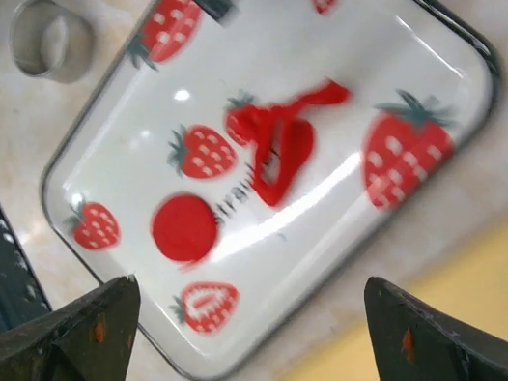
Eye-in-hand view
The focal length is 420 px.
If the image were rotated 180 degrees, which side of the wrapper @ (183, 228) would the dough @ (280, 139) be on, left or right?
Left
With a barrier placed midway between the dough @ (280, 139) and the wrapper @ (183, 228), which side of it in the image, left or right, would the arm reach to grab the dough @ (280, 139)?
Right
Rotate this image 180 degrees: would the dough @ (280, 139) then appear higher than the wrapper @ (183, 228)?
No
